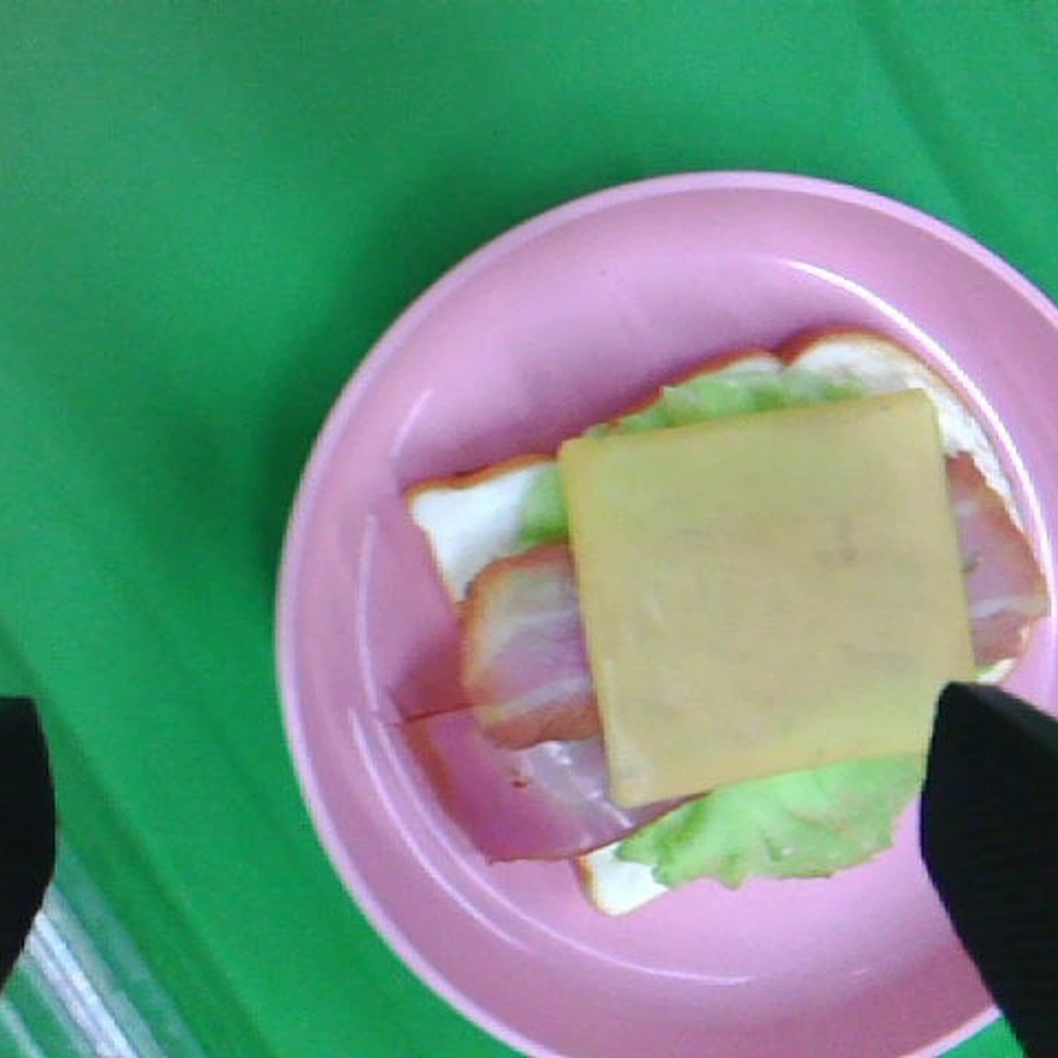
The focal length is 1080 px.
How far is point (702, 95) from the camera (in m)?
0.268
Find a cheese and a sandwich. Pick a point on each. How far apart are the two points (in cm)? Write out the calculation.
Cheese: pixel (768, 563), depth ≈ 24.7 cm
Sandwich: pixel (719, 600), depth ≈ 24.6 cm
Gap across the image ≈ 1.4 cm
Depth gap = 24.7 - 24.6 = 0.1 cm
Total distance = sqrt(gap across the image^2 + depth gap^2) = sqrt(1.4^2 + 0.1^2) = 1.4 cm
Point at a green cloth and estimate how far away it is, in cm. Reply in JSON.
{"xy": [102, 241], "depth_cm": 25.4}
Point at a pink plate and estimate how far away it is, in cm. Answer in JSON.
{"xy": [635, 281], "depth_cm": 25.6}
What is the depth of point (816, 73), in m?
0.271
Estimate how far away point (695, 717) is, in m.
0.245
